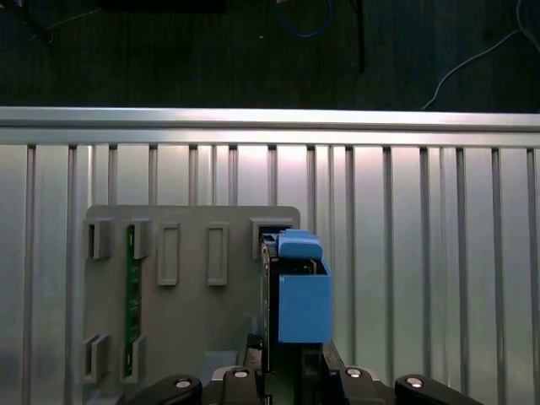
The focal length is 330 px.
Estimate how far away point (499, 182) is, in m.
0.35
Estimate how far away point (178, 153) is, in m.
0.33
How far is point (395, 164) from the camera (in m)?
0.34
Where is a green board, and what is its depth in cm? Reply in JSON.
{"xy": [132, 295], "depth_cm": 29.9}
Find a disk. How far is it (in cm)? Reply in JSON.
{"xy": [299, 295], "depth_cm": 11.7}
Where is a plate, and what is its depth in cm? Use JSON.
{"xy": [195, 321], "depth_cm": 31.8}
